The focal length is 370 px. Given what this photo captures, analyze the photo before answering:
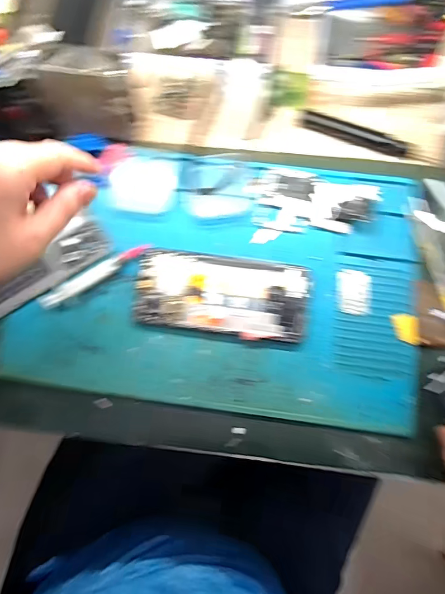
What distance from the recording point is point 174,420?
0.323 metres

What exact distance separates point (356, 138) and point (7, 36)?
13.41 inches

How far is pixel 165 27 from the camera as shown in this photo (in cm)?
43.1

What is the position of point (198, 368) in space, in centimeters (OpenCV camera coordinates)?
(-2.1, 6.4, 33.3)

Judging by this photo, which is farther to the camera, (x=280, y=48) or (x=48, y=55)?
(x=280, y=48)

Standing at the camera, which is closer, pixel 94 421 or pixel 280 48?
pixel 94 421

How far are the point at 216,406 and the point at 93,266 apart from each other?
0.577 ft

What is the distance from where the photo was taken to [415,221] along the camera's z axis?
0.360m

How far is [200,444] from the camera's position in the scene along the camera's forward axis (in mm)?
321

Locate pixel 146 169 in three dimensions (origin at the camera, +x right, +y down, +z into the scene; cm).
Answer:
(-7.7, -12.8, 37.3)

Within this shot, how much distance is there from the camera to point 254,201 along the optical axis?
0.370m

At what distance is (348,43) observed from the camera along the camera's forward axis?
41.5 centimetres

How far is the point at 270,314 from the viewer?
1.118ft

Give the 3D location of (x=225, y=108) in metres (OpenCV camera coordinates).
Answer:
(0.003, -0.205, 0.404)

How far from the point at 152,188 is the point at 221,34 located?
0.217 metres

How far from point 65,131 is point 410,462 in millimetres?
450

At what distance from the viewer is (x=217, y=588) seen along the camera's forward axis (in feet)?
1.174

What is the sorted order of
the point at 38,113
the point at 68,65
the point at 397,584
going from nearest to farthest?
the point at 68,65 < the point at 38,113 < the point at 397,584

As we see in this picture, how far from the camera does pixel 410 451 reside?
0.307m

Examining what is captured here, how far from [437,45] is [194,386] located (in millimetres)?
429

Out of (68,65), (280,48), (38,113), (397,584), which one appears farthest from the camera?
(397,584)

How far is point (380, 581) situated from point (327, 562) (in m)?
0.717

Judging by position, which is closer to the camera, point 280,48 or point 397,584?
point 280,48
